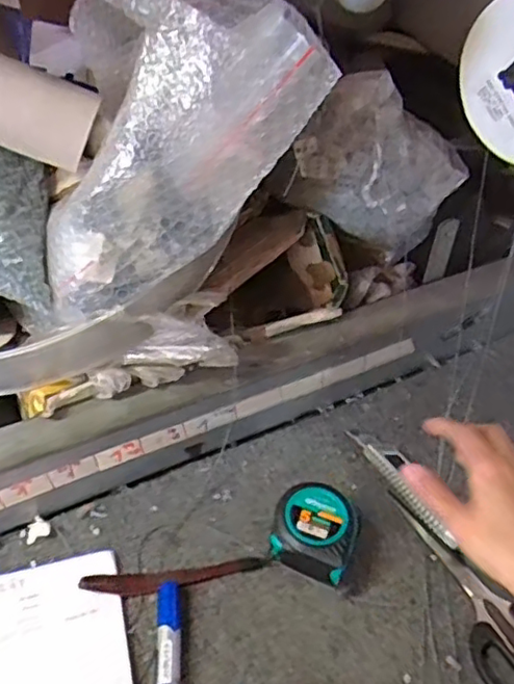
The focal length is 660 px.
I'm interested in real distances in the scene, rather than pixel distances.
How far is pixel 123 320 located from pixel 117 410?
90 millimetres

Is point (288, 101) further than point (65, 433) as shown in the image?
No

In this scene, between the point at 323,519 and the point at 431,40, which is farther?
the point at 431,40

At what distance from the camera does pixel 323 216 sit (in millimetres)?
608

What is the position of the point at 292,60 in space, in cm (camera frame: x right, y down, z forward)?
(2.1, -16.4, 37.7)

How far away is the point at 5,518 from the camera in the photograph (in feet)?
1.729

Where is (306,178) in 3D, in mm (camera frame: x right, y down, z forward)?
(44, -146, 580)

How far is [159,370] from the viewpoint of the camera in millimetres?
526

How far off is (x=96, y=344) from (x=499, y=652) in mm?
365

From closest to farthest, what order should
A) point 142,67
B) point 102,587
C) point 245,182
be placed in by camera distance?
point 142,67
point 245,182
point 102,587

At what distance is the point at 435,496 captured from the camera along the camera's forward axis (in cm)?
44.1

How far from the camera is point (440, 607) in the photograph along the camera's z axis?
0.515 metres

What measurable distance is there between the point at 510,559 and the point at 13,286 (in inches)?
14.47

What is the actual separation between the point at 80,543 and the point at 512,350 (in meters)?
0.486

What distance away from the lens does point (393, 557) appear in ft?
1.774

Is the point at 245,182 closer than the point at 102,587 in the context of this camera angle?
Yes

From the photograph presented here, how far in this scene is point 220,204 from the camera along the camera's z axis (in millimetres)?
457

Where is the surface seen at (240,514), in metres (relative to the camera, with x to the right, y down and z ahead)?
(-0.014, 0.143, 0.559)

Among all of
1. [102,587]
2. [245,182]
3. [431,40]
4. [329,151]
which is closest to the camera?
[245,182]

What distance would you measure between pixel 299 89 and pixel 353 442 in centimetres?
33.6

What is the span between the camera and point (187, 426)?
1.836ft

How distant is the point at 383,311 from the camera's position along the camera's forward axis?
2.029ft

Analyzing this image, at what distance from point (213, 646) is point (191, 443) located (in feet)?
0.531
